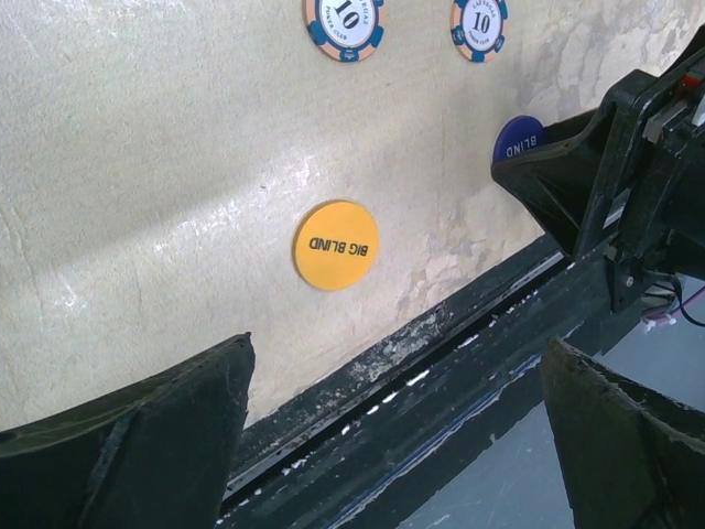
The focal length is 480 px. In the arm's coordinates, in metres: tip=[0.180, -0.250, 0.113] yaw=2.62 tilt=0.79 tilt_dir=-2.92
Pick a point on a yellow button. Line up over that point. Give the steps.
Yellow button: at (335, 248)
Where the gripper would land: (273, 258)
Error right in the picture ≈ 0.031 m
Error up in the picture ≈ 0.000 m
Picture right, in the arm's axes = (cos(yaw), sin(yaw)) = (cos(2.62), sin(2.62)) = (-0.867, 0.498)
Picture up, in the arm's axes = (-sin(yaw), cos(yaw)) = (-0.498, -0.867)
Move = error right × picture right + error up × picture up = 0.031 × (-0.867, 0.498) + 0.000 × (-0.498, -0.867) = (-0.027, 0.015) m
Goal = tip + move = (0.180, -0.250) + (-0.027, 0.015) = (0.153, -0.235) m
Distance to move = √((-0.027)² + 0.015²) = 0.031 m
Lined up before the move (within 0.02 m)? 0.031 ≥ 0.02, so no
